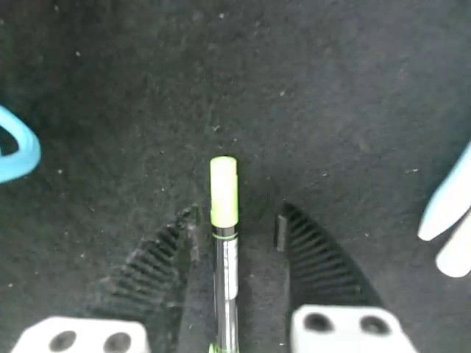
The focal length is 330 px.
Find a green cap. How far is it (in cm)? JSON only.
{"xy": [224, 187], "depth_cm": 12.3}
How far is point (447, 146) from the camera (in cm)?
12.1
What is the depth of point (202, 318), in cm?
15.6
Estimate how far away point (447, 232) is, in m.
0.138
